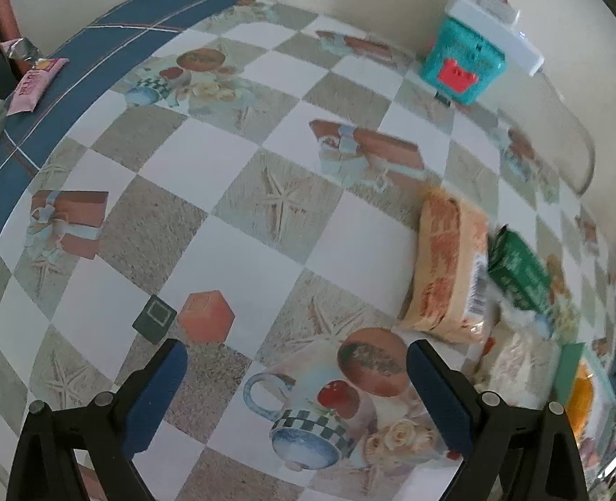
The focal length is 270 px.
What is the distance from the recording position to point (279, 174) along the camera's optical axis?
177 millimetres

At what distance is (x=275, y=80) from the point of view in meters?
0.206

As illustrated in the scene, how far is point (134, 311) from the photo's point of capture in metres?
0.134

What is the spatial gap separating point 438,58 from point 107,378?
15.88 inches

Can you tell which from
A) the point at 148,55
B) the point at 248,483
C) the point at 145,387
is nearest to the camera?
the point at 145,387

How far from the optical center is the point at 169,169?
0.164 m

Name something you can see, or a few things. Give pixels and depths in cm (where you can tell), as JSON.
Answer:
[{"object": "green packet", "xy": [517, 267], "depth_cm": 16.3}, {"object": "pink sachet", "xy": [33, 83]}, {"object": "orange packet", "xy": [451, 271], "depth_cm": 14.1}]

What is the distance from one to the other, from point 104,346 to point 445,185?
27.4 centimetres

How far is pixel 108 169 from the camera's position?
15.6cm

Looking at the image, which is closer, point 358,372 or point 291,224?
point 358,372

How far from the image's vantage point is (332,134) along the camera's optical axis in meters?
0.195

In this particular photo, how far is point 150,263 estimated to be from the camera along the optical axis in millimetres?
144

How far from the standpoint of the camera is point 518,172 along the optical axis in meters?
0.237

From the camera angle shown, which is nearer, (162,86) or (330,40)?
(162,86)

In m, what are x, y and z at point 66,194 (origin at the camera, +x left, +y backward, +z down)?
(0.185, -0.144, -0.047)

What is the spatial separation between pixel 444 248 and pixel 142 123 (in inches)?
9.43

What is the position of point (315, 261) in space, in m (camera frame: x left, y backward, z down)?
(-0.004, -0.163, 0.007)

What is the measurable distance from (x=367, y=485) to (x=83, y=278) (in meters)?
0.231
